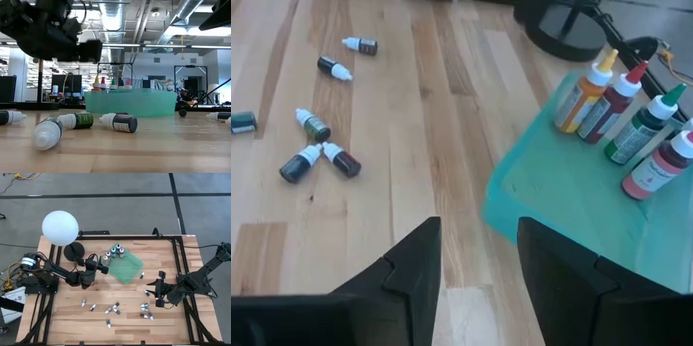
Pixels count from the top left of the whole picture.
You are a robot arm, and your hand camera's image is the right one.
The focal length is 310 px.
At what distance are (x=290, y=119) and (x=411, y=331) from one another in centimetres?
35.3

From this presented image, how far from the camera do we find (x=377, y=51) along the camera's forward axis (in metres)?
0.451

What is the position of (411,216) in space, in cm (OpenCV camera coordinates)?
(-5.1, 4.3, 31.3)

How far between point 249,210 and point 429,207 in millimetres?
167

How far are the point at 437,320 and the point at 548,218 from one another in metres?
0.164

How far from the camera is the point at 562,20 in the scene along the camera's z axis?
0.595m

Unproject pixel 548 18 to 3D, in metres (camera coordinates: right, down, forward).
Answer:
(0.163, -0.292, 0.591)

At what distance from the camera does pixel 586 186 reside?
0.392 meters

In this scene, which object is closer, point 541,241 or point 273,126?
point 541,241

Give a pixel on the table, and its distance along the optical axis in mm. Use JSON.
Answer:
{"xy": [479, 260], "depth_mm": 302}

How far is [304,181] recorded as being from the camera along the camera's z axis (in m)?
0.306

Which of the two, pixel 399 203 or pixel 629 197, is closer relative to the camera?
pixel 399 203

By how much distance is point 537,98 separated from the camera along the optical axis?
477 mm

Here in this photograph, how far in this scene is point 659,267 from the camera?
31.8 cm

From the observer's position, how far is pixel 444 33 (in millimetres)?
527

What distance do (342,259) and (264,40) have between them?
1.116 ft

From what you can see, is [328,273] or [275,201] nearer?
[328,273]

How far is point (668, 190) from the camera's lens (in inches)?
15.58
